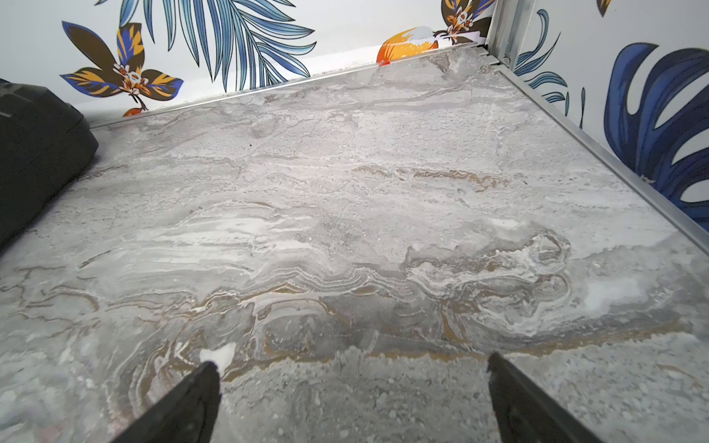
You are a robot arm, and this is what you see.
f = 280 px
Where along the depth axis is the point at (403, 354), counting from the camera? 5.8 inches or so.
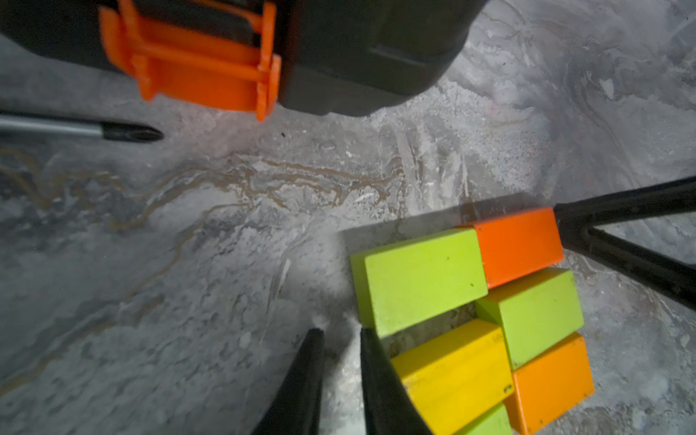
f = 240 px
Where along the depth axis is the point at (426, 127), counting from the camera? 5.1 inches or so.
